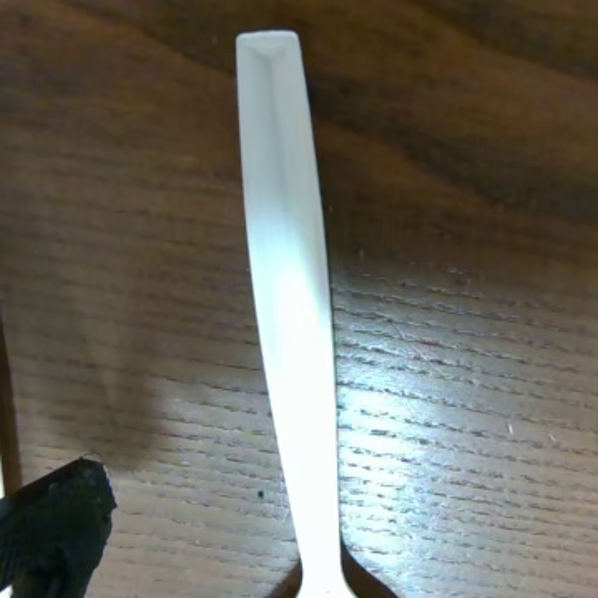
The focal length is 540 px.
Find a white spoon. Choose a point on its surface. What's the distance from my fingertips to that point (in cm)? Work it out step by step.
Where the fingertips would meet: pixel (350, 490), depth ≈ 9.5 cm
White spoon: pixel (279, 176), depth ≈ 7.7 cm
Forward = object depth − fingertip depth = 7.7 − 9.5 = -1.8 cm
Right of the fingertips ≈ -1.0 cm
Down from the fingertips ≈ -5.1 cm
Distance = √(forward² + right² + down²) = √((-1.8)² + (-1.0)² + (-5.1)²) = 5.5 cm
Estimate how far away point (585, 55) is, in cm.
7.3
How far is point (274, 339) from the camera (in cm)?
8.7
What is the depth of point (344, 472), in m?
0.104
